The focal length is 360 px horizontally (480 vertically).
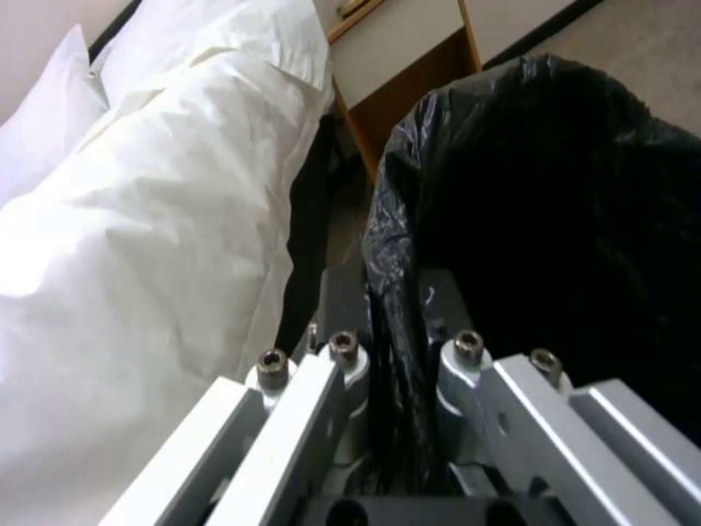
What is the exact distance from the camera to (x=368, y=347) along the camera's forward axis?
3.82 inches

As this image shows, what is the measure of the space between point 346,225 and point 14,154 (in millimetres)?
1317

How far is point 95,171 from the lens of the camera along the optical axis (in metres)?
0.315

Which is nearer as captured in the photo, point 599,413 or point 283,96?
point 599,413

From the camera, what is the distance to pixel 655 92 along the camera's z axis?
2.782 ft

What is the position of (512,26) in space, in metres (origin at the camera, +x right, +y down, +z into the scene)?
(0.614, -0.657, 1.323)

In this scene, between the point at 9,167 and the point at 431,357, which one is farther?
the point at 9,167

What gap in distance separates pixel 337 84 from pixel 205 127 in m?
0.665

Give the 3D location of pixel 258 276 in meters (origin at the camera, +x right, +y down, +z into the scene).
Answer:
(-0.107, 0.015, 0.420)

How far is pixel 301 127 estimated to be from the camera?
30.33 inches

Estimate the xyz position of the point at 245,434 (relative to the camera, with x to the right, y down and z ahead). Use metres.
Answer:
(-0.023, 0.029, 0.078)

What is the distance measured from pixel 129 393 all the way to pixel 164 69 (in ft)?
2.476

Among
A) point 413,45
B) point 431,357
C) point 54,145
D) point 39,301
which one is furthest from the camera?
point 54,145

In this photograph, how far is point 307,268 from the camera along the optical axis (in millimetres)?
735

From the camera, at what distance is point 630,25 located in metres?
1.084

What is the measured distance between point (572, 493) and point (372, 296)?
6.4 centimetres

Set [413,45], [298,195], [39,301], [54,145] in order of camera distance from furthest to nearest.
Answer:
[54,145] > [413,45] > [298,195] > [39,301]

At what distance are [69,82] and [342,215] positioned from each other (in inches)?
42.07

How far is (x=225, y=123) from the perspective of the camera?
0.494 meters

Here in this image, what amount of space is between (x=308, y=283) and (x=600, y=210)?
1.878 feet

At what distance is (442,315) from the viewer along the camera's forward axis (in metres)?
0.101

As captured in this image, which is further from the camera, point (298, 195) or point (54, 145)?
point (54, 145)

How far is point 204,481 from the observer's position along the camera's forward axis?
6.6cm
